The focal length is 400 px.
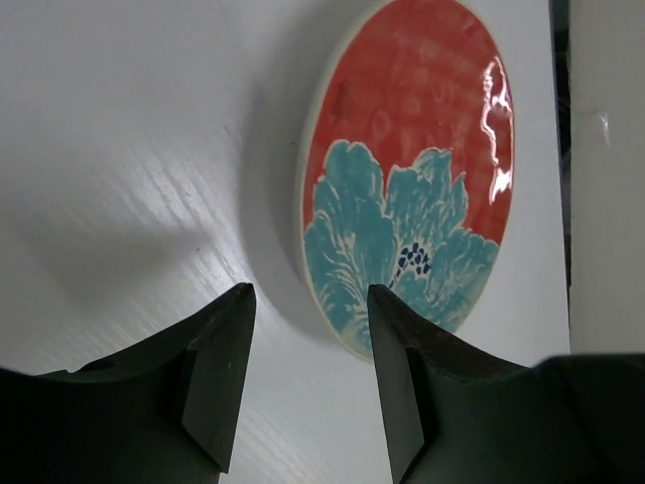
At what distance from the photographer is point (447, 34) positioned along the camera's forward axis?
0.728 feet

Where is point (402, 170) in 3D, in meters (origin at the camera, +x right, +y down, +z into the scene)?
(0.046, -0.046, 0.234)

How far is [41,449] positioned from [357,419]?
0.244 metres

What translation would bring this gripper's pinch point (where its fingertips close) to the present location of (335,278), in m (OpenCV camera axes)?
(0.011, -0.001, 0.052)

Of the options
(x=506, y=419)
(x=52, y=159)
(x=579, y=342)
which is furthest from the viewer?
(x=579, y=342)

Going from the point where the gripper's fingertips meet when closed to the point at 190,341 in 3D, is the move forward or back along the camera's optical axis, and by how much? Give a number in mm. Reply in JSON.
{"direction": "back", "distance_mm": 60}

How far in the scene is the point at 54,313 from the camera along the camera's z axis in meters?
0.133

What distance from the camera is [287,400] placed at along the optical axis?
0.706ft

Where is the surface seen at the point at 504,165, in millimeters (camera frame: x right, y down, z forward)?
(136, -62, 299)

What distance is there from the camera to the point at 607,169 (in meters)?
0.463

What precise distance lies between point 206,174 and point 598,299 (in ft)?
2.113

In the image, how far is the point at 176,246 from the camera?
6.23 inches

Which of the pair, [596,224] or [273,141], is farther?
[596,224]

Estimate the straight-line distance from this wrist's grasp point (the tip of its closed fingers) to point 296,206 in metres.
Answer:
0.037

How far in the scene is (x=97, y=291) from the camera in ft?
0.461

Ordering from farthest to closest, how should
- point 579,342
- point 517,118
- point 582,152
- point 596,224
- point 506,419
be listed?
point 579,342, point 596,224, point 582,152, point 517,118, point 506,419

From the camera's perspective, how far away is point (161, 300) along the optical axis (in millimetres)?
157

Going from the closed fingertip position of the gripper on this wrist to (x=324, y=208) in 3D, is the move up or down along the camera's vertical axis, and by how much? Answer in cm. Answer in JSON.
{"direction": "up", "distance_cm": 3.5}

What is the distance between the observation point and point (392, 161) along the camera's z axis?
0.226 metres

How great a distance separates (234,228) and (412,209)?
122 mm

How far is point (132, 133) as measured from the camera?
0.459ft

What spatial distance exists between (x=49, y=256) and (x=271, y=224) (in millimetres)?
89

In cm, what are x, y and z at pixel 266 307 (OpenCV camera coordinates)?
(-2.9, 2.9, 19.4)

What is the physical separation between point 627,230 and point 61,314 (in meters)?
0.597

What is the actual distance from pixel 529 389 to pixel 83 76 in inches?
5.90

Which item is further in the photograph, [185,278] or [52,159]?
[185,278]

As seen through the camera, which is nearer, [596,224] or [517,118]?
[517,118]
